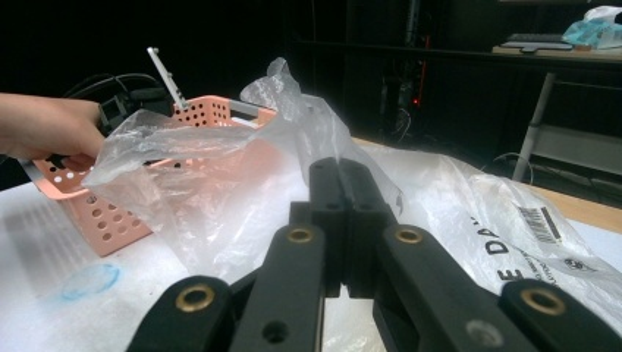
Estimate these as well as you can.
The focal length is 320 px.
<question>For my depth test, please say which of the point at x=28, y=226 and the point at x=283, y=241 is the farther object.
A) the point at x=283, y=241
B) the point at x=28, y=226</question>
<answer>B) the point at x=28, y=226</answer>
<question>What distance separates the point at x=580, y=143 from the camera?
A) 132.0 centimeters
B) 217.1 centimeters</question>
<answer>A) 132.0 centimeters</answer>
<question>Which one is farther, camera-wise: the point at x=533, y=107 or the point at x=176, y=19?
A) the point at x=176, y=19
B) the point at x=533, y=107</question>
<answer>B) the point at x=533, y=107</answer>
<question>whats closer to the camera the point at x=100, y=277 or the point at x=434, y=258
A) the point at x=100, y=277
B) the point at x=434, y=258</question>
<answer>B) the point at x=434, y=258</answer>
<question>Estimate the real-world distance between the point at x=176, y=19 and the point at x=434, y=258.
A) 134.7 centimeters
B) 78.7 centimeters</question>
<answer>A) 134.7 centimeters</answer>
